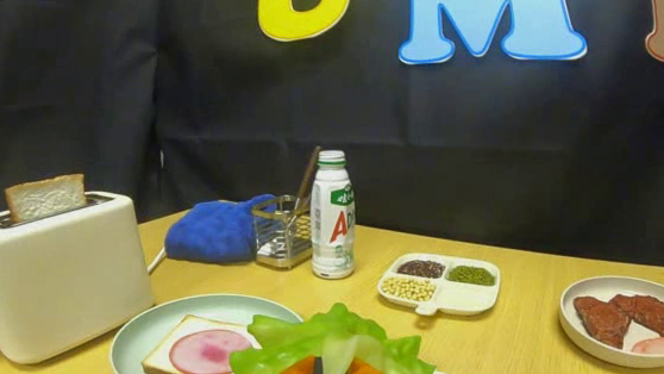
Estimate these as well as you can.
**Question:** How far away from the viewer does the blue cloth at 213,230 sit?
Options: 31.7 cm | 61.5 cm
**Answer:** 61.5 cm

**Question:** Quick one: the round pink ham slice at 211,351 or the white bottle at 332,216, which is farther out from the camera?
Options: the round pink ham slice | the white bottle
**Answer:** the white bottle

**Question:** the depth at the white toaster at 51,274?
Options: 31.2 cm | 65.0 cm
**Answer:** 31.2 cm

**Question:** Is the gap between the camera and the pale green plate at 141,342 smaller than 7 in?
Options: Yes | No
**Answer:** No

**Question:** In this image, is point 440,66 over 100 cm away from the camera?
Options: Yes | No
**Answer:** No

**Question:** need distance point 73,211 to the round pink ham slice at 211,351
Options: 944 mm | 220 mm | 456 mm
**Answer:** 220 mm

